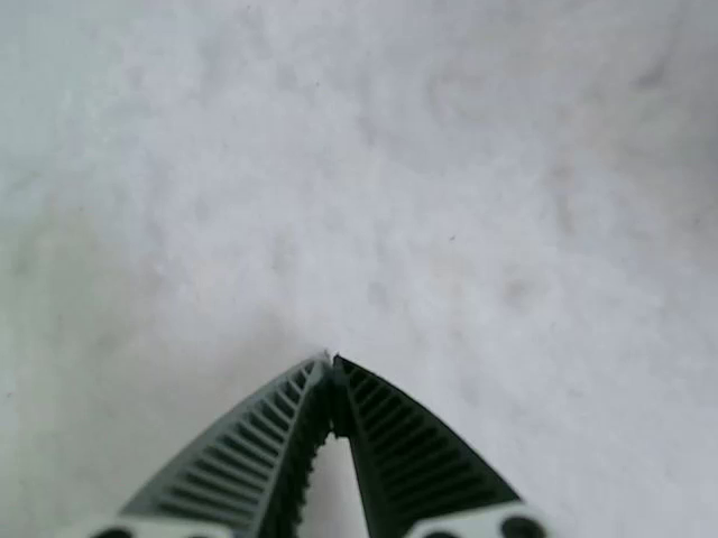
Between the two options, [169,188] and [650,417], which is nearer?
[650,417]

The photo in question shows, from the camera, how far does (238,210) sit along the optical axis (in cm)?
14.8

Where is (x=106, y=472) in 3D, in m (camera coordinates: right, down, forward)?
(-0.070, 0.056, 0.140)

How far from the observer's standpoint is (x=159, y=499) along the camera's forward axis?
8.2 cm

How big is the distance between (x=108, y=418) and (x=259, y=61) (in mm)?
113

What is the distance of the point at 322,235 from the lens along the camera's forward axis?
143mm

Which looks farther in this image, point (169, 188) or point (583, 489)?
point (169, 188)

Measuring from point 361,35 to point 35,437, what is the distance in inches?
5.94

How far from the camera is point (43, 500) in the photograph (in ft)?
0.464

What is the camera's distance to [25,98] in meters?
0.163

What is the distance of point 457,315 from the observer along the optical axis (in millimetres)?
135

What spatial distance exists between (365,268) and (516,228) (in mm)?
42

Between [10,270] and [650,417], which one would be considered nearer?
[650,417]

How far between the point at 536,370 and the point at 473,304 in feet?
0.075

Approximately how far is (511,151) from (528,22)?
0.129ft

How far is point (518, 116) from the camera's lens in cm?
14.2

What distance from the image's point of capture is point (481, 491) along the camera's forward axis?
85 millimetres

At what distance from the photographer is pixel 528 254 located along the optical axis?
0.443 feet

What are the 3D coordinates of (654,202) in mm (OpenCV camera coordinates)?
(78, -18, 134)

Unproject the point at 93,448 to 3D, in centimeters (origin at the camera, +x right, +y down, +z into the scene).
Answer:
(-7.4, 5.0, 14.2)

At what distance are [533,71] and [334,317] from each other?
89mm
